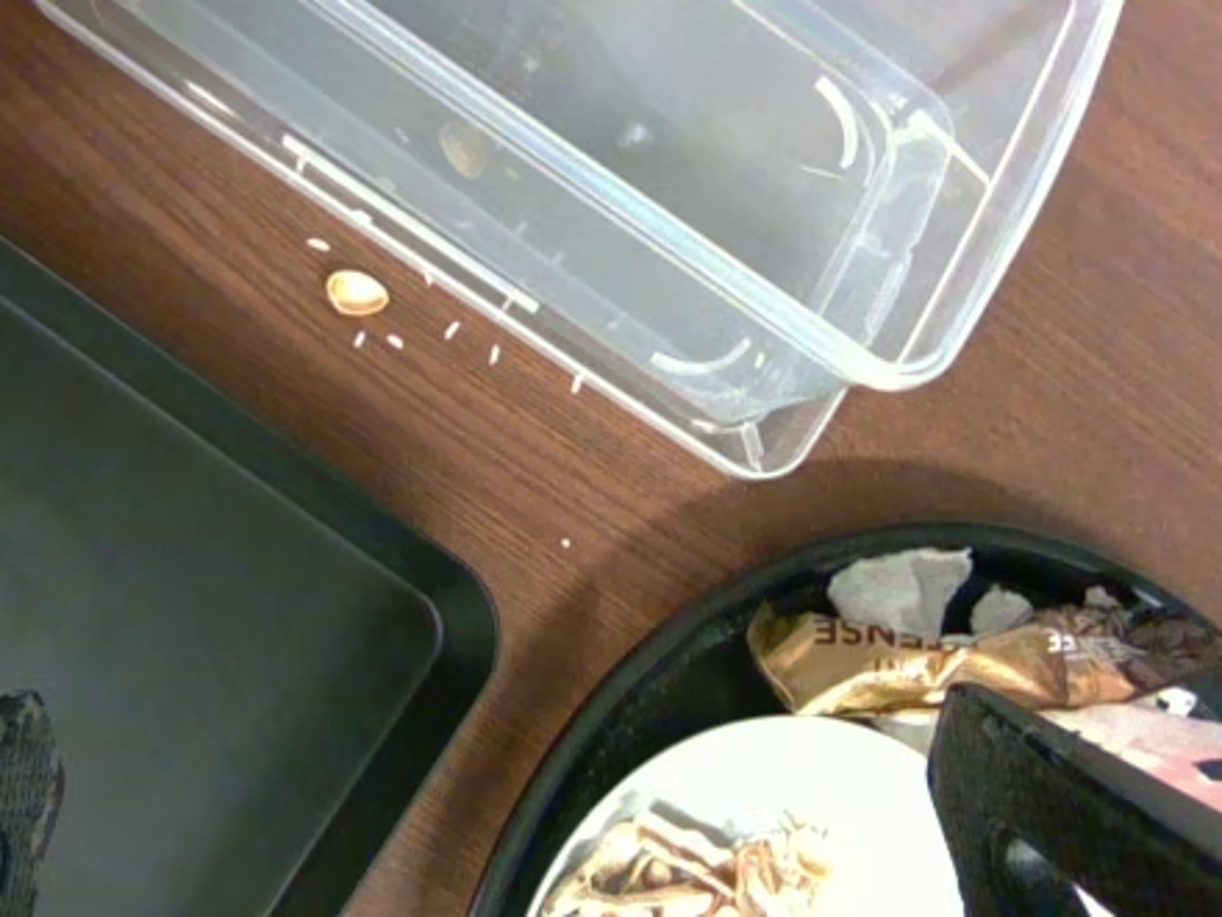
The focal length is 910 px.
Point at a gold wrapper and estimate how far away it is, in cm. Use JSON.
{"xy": [1090, 654], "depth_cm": 28.5}
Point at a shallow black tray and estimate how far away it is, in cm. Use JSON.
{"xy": [687, 684], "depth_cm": 29.9}
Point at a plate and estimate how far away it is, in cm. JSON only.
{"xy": [773, 768], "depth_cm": 28.3}
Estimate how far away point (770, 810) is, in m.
0.29
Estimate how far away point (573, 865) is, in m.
0.27
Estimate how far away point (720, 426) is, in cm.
32.5
